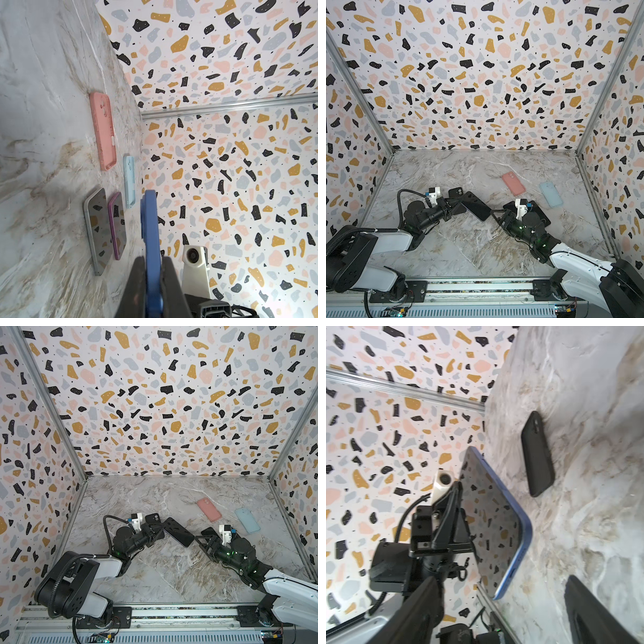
How much further along its pointing direction must the tool tip go to reach the level of the blue phone at x=493, y=524? Measure in metres.
Answer: About 0.052 m.
Tell me the sideways offset of the blue phone at x=493, y=524 relative to the end effector. Measure in metres.
Answer: 0.005 m to the left.
